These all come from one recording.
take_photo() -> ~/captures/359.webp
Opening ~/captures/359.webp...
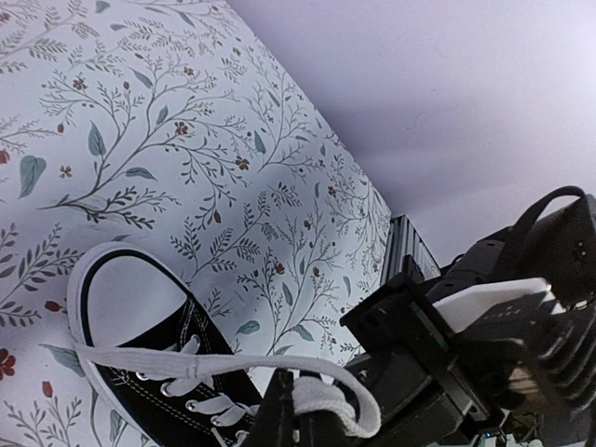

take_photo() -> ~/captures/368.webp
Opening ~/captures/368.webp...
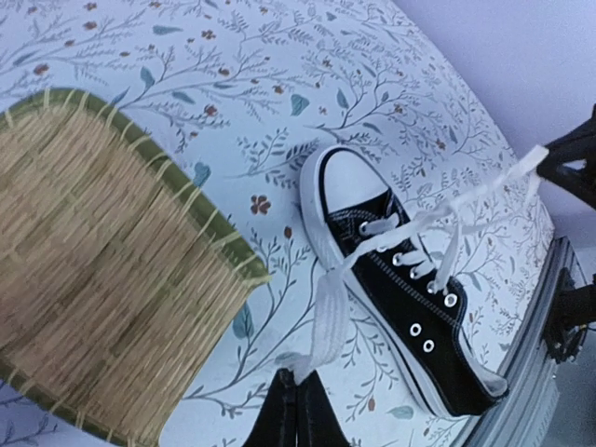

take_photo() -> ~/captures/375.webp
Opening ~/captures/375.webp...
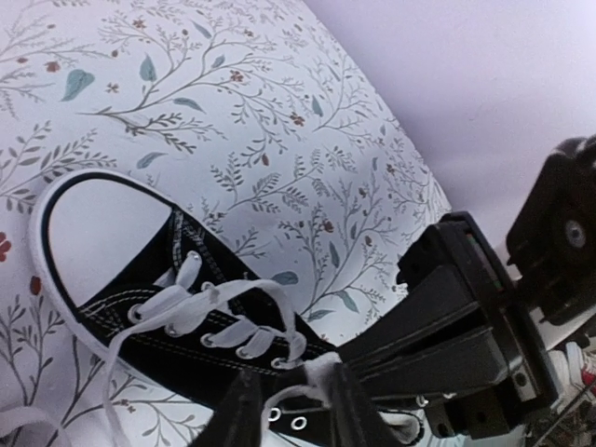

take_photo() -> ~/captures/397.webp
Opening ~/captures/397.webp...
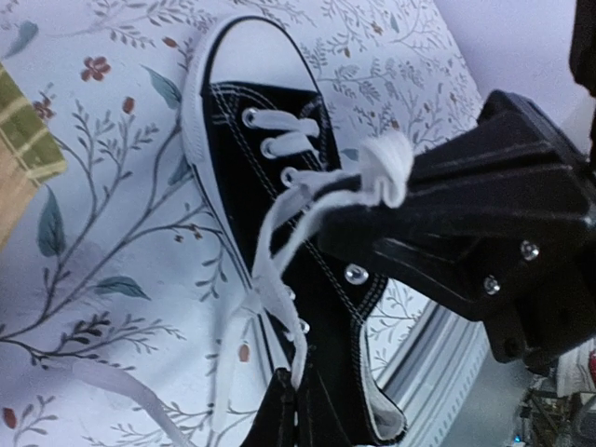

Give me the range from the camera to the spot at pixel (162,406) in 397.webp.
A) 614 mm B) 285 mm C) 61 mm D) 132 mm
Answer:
D
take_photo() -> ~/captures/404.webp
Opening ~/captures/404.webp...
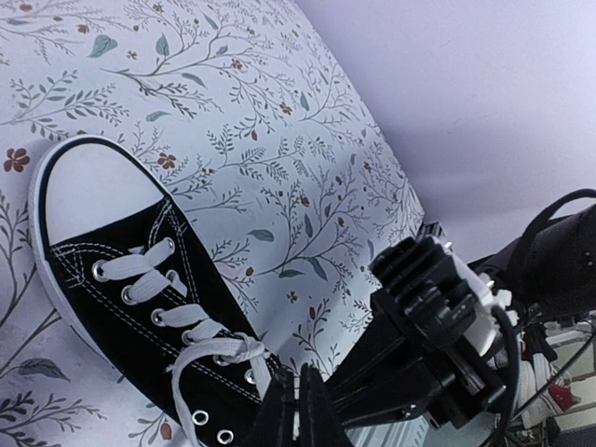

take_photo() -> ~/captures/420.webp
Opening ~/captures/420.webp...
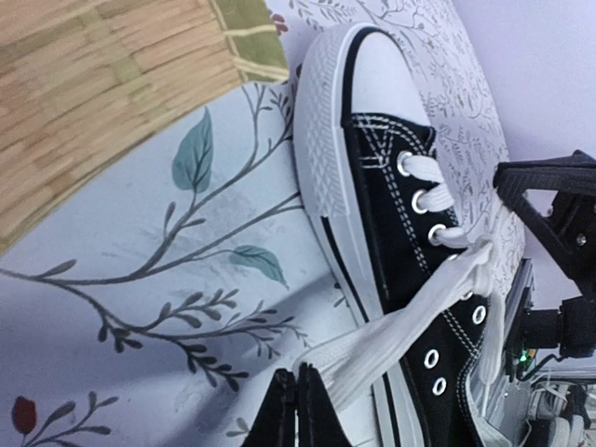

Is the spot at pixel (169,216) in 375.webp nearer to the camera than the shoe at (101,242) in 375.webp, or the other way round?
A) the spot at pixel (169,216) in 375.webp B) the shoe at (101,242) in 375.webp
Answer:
B
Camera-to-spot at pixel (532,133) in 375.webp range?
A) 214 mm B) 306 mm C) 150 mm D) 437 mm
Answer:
D
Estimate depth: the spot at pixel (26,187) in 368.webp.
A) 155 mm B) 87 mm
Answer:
A
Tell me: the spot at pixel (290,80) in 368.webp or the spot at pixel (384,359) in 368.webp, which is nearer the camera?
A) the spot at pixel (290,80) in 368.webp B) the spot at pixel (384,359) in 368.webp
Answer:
B
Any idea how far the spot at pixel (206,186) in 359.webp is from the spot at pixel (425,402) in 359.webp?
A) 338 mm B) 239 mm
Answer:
B
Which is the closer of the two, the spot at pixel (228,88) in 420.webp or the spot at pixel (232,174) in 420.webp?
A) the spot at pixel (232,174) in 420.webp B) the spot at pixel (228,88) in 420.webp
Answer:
B
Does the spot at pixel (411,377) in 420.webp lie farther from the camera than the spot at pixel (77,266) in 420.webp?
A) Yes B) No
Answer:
A
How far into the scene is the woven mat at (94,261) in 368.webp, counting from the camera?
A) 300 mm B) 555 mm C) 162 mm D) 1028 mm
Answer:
C
